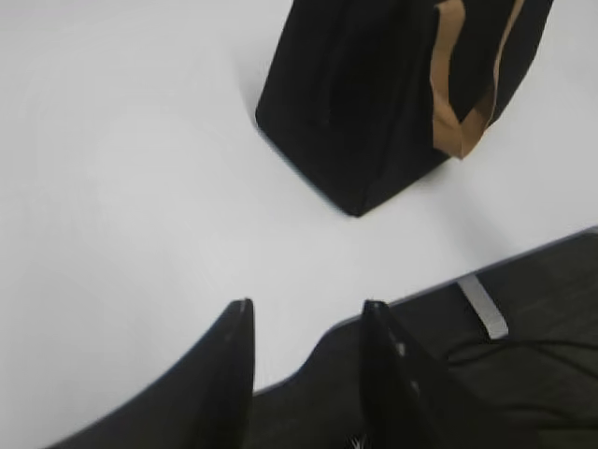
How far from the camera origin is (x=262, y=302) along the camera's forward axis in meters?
0.332

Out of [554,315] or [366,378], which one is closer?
[366,378]

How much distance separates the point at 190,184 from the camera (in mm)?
381

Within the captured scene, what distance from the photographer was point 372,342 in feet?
0.337

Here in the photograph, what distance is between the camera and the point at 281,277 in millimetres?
345

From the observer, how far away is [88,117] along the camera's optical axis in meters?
0.407

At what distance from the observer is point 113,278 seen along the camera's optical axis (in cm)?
32.8

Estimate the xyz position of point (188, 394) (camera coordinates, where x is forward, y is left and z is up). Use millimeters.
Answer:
(74, 18, -30)

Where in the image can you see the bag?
[374,94]

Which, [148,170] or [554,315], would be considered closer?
[148,170]

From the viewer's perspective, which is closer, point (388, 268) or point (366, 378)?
point (366, 378)

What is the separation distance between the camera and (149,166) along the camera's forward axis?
15.19 inches

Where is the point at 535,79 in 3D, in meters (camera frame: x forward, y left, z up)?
(0.520, -0.263, 0.148)

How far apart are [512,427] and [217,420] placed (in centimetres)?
4.5

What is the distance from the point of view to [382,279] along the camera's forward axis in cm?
35.5

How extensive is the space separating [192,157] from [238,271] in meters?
0.117

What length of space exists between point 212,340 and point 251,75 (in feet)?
1.342

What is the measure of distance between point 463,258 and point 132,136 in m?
0.300
